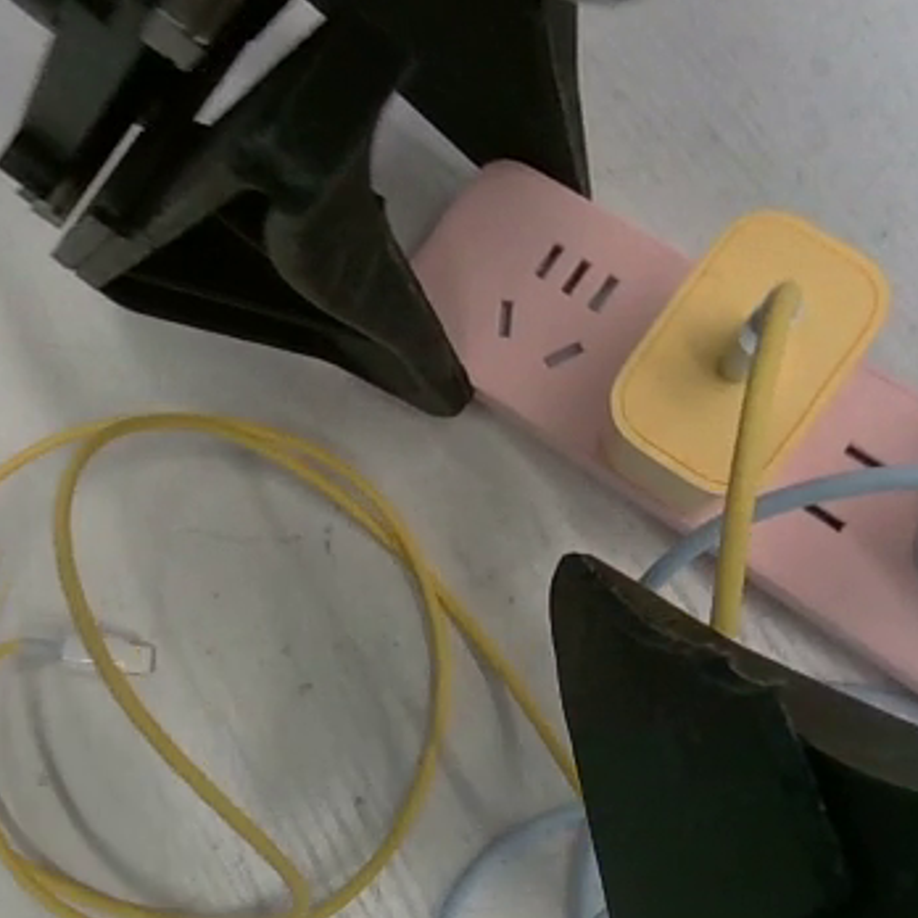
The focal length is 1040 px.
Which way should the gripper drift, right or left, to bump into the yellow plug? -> Right
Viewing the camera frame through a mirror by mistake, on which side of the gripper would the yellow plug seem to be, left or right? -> Left
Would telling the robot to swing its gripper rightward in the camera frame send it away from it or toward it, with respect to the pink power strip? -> Toward it
